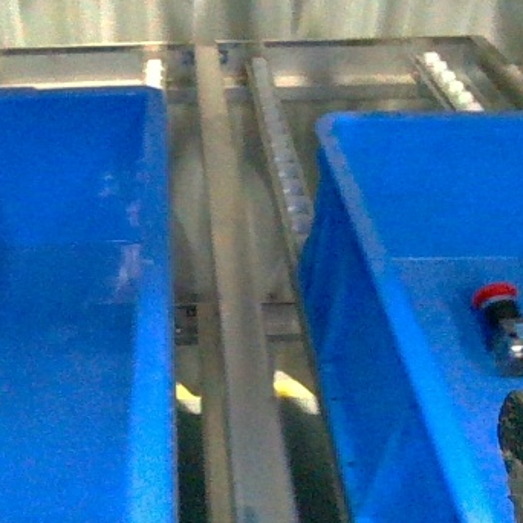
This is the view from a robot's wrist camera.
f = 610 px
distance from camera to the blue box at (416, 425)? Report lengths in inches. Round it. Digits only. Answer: 12
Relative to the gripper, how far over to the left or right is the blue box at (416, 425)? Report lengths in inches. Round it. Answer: right: 4
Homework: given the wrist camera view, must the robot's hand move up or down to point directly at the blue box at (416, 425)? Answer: down
